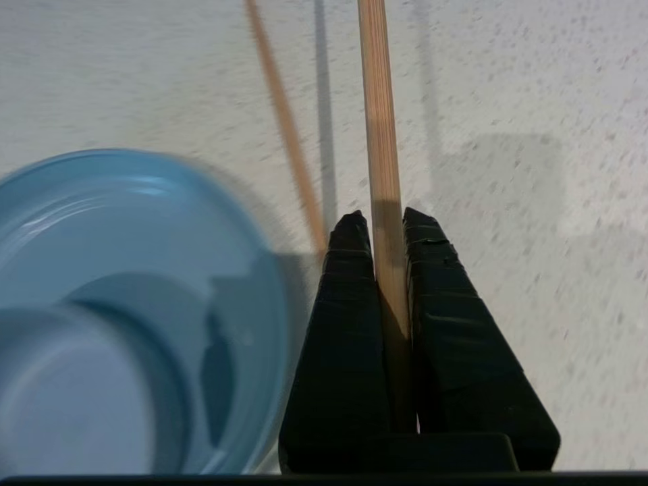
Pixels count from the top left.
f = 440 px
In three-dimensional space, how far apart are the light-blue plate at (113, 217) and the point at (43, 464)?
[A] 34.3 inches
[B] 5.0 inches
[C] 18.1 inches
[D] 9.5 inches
[B] 5.0 inches

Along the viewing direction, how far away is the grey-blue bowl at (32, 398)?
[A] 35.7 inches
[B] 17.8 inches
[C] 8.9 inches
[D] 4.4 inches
[C] 8.9 inches

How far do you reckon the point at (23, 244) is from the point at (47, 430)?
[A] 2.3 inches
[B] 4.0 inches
[B] 4.0 inches

